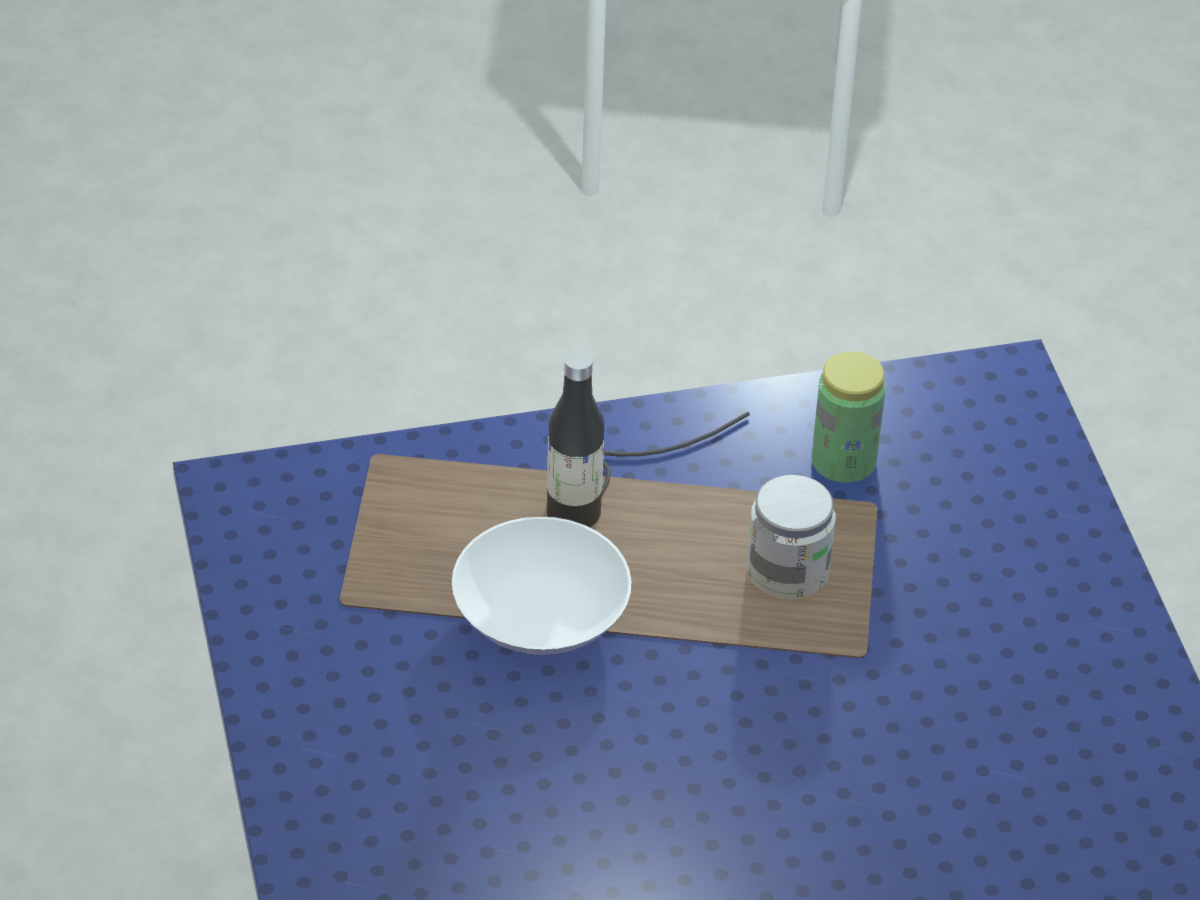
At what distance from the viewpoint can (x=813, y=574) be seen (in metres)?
3.610

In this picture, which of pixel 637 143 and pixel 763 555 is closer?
pixel 763 555

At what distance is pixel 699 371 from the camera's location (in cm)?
504.6

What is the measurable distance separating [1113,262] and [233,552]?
2.017 m

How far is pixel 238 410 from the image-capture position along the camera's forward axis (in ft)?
16.275

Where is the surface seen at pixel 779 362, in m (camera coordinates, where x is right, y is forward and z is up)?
(0.268, 5.064, 0.131)

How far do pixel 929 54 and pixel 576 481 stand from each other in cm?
214.3

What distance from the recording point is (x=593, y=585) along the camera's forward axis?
11.887ft

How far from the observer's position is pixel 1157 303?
517.9 cm

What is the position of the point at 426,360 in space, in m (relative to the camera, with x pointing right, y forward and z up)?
(-0.259, 5.046, 0.133)

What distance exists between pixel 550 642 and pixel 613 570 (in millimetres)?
105

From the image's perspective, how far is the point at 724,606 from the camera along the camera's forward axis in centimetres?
362.6

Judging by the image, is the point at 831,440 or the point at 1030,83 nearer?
the point at 831,440

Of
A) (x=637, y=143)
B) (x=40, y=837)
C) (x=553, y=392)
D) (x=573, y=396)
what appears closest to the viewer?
(x=573, y=396)

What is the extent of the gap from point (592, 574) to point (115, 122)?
205.0cm

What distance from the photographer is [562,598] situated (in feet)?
11.884

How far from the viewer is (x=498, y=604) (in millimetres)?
3612
